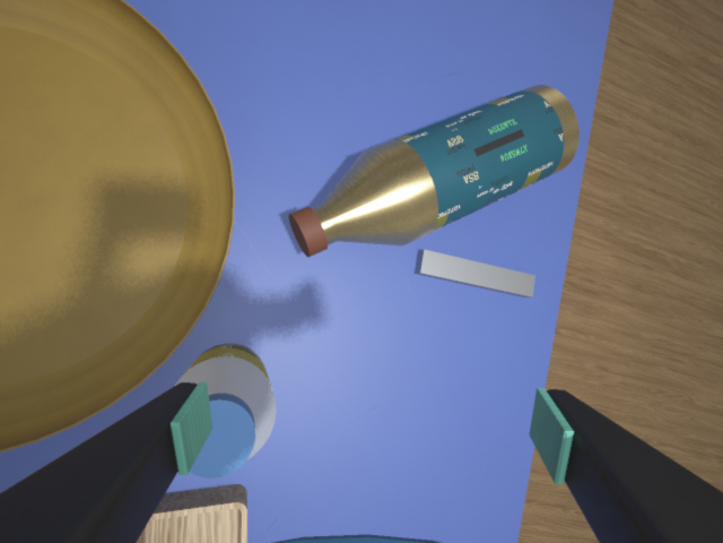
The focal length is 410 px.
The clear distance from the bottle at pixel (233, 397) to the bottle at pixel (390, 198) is 0.070 m.
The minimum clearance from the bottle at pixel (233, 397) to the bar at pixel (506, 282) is 0.130 m.
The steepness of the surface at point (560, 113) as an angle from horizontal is 5°.
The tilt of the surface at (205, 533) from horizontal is 0°.
